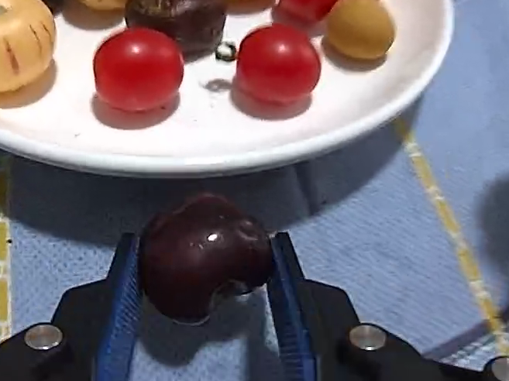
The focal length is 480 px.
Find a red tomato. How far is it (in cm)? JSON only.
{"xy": [139, 66], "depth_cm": 15.5}
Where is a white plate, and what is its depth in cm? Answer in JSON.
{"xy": [208, 135], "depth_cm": 16.6}
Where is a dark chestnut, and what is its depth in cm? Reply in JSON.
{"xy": [203, 251], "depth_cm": 10.6}
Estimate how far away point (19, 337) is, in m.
0.08
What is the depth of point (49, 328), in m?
0.08
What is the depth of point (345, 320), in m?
0.09
